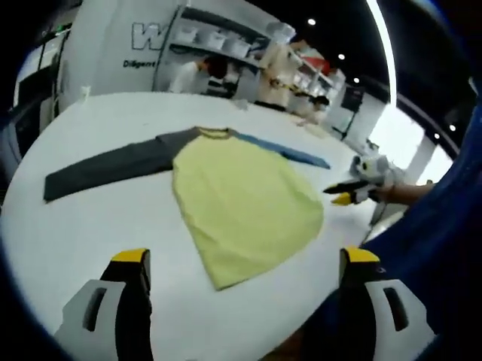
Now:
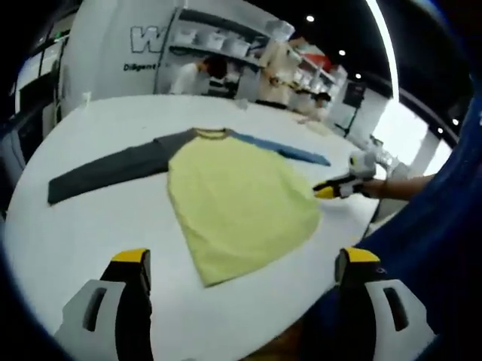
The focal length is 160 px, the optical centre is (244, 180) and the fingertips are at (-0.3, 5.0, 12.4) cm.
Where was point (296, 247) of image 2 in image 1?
[299, 249]
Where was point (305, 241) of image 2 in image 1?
[309, 242]
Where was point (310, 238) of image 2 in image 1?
[315, 239]
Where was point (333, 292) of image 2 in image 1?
[335, 294]
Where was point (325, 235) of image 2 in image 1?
[328, 237]
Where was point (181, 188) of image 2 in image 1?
[186, 187]
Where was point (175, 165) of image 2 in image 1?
[179, 164]
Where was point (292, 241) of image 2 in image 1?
[298, 242]
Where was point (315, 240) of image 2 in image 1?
[320, 242]
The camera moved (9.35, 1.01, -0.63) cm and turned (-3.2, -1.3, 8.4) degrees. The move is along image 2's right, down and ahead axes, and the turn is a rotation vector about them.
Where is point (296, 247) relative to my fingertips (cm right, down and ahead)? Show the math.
Same point in image 1: (299, 249)
Lens distortion: too large to triangulate
Depth ≈ 25.5 cm
Right of the camera ≈ 9.1 cm
Down from the camera ≈ 11.7 cm
From the fingertips = (right, down, depth) - fingertips = (9.1, 11.7, 25.5) - (-0.3, 5.0, 12.4) = (9.4, 6.7, 13.1) cm
Between the fingers? no
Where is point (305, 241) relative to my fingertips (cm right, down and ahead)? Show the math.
Same point in image 1: (309, 242)
Lens distortion: too large to triangulate
Depth ≈ 27.1 cm
Right of the camera ≈ 11.4 cm
Down from the camera ≈ 11.4 cm
From the fingertips = (right, down, depth) - fingertips = (11.4, 11.4, 27.1) - (-0.3, 5.0, 12.4) = (11.7, 6.4, 14.7) cm
Between the fingers? no
